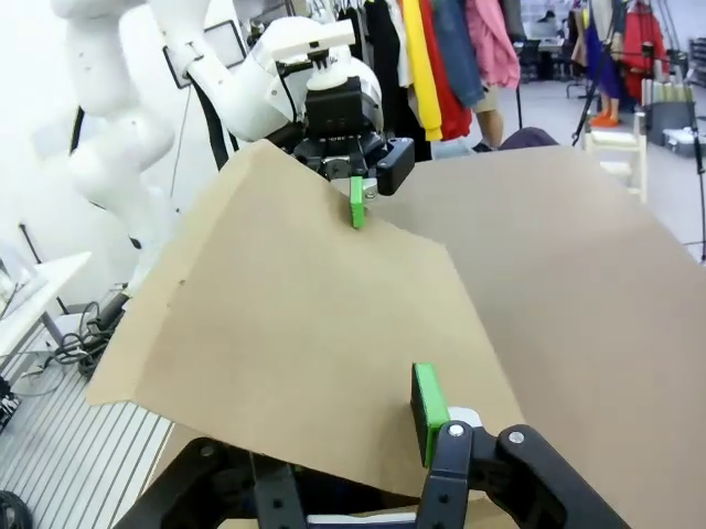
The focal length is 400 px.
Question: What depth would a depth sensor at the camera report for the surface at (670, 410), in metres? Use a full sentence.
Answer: The camera's distance to the surface at (670, 410) comes out to 0.231 m.

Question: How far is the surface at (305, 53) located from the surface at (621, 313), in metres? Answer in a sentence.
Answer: The vector from the surface at (305, 53) to the surface at (621, 313) has a length of 0.394 m.

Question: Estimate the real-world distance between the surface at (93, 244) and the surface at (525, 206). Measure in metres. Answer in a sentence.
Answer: The surface at (93, 244) and the surface at (525, 206) sit about 2.162 m from each other.

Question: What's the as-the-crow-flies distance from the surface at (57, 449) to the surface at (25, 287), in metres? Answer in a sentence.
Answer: The Euclidean distance from the surface at (57, 449) to the surface at (25, 287) measures 0.600 m.

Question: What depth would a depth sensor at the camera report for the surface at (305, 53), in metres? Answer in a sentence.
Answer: The image puts the surface at (305, 53) at a depth of 0.330 m.

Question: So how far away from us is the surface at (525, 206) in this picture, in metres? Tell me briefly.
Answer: The surface at (525, 206) is at a depth of 0.548 m.

